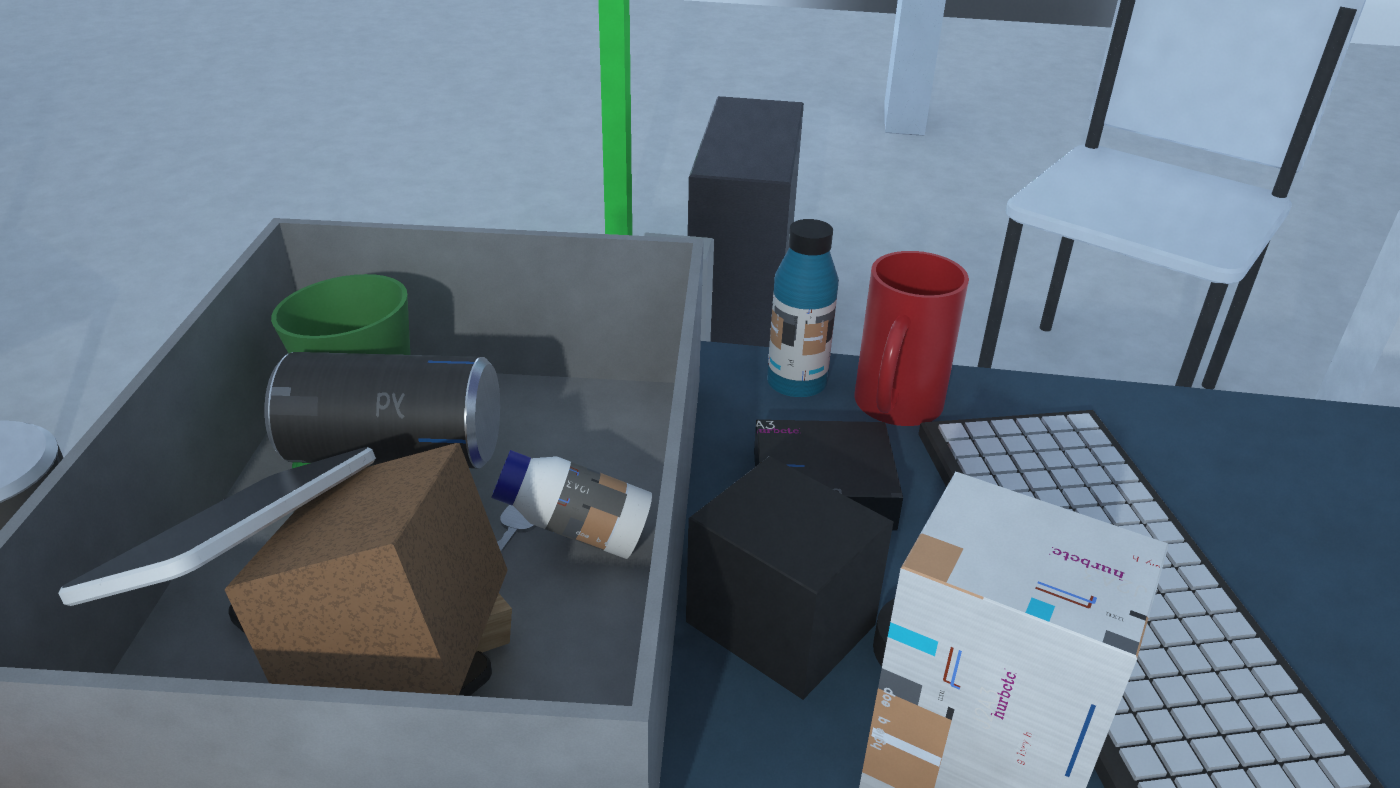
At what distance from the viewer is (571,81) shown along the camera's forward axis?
386.5 cm

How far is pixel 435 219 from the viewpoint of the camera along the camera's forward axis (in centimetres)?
291.9

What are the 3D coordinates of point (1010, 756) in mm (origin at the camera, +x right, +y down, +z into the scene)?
(129, 151, 438)

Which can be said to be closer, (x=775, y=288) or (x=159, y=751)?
(x=159, y=751)

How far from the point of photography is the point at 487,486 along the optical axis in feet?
2.248

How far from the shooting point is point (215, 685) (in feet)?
1.335

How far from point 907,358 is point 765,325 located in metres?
1.551

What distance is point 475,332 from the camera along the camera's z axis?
0.771m

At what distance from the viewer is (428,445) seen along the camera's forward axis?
0.598 meters

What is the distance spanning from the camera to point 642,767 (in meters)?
0.415

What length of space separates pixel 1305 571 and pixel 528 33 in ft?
13.607

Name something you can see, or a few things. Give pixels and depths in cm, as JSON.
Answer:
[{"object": "box", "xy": [785, 573], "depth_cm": 52.1}]

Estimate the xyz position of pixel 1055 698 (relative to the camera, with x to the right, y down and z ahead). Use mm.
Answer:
(138, 118, 409)

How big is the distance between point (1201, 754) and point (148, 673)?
539 mm

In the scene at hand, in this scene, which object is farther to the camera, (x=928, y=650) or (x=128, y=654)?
(x=128, y=654)

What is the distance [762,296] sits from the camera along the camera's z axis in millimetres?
2231

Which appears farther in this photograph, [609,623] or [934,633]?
[609,623]

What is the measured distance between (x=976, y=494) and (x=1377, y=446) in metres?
0.473
